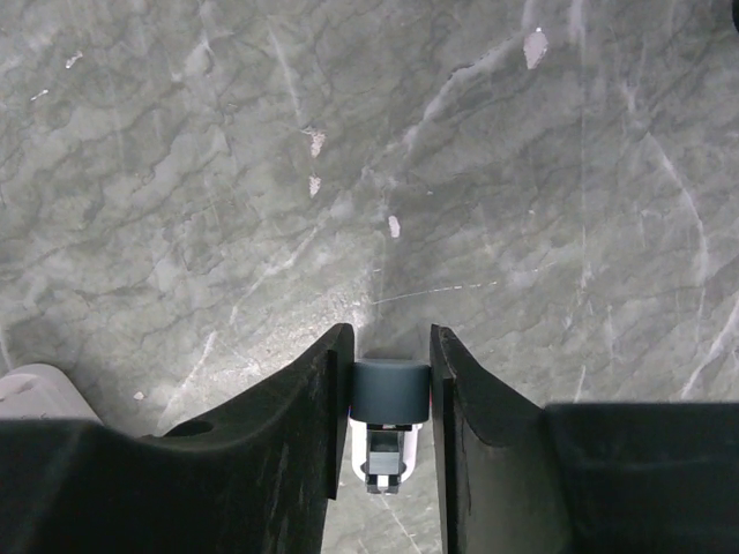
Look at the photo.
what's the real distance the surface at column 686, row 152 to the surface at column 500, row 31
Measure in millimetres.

Somewhere around 79 millimetres.

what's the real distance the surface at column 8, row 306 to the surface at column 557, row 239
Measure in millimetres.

Somewhere around 210 millimetres.

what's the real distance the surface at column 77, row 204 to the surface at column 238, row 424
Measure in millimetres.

Somewhere around 143 millimetres.

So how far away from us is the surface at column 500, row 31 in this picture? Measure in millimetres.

156 millimetres or so.

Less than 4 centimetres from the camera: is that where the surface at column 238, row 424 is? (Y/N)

N.

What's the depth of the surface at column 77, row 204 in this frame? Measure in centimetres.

Around 18.5 centimetres.

